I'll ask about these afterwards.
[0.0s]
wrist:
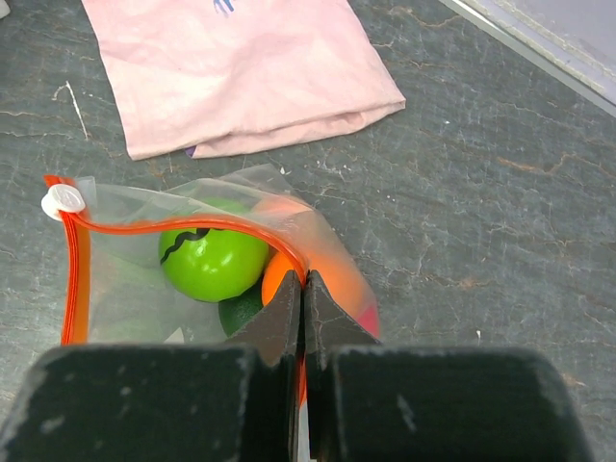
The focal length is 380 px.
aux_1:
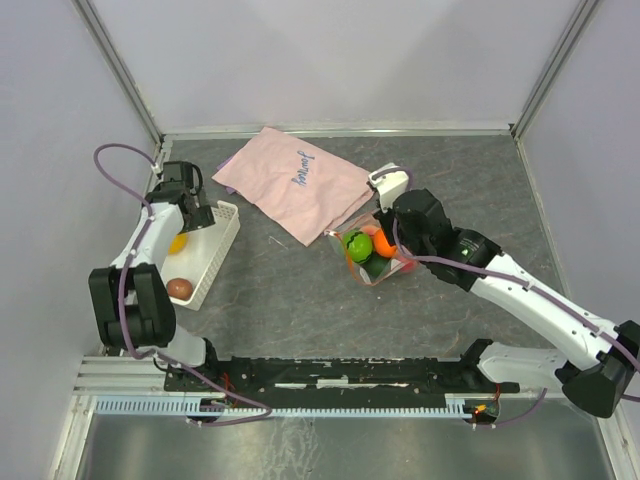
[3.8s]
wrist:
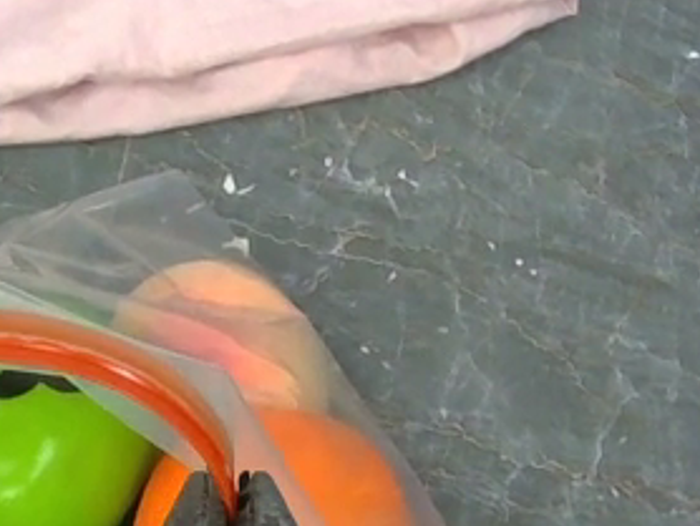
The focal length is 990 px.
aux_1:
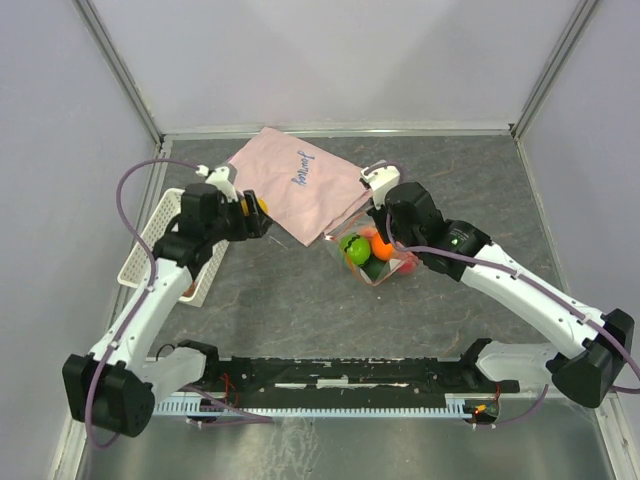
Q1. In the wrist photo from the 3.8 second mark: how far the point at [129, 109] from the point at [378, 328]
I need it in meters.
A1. 0.130m

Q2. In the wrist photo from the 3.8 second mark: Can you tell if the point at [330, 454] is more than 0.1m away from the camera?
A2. Yes

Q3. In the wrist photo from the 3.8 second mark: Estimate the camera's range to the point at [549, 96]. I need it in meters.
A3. 0.442m

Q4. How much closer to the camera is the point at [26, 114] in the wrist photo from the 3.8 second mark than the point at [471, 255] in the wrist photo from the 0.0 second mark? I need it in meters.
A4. 0.070m

